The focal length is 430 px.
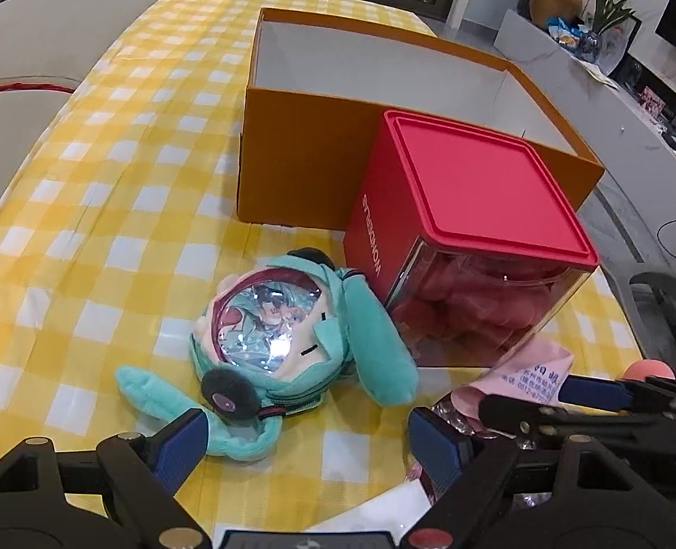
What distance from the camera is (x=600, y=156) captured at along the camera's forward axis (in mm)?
1594

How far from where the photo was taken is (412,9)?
242.5 centimetres

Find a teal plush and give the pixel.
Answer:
(283, 344)

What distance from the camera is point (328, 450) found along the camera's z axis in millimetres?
227

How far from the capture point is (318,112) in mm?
255

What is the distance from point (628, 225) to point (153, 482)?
1682 millimetres

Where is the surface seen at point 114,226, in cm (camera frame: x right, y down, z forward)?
(-17.2, -4.1, 29.6)

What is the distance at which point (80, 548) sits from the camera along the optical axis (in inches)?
1.74

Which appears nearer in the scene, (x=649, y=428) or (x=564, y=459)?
(x=564, y=459)

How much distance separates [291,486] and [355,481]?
36mm

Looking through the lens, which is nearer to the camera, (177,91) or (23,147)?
(23,147)

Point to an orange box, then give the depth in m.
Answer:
(306, 173), 0.292 m

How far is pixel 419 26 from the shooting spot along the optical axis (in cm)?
83.2

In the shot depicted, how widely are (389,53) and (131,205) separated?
0.310 m

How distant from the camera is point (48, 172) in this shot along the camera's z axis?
1.058 feet

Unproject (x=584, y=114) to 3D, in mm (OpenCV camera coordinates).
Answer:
(1166, -779, 1668)

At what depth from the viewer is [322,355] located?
0.759ft

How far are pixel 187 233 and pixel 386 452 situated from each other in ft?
0.687

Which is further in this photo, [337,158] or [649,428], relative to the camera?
[337,158]
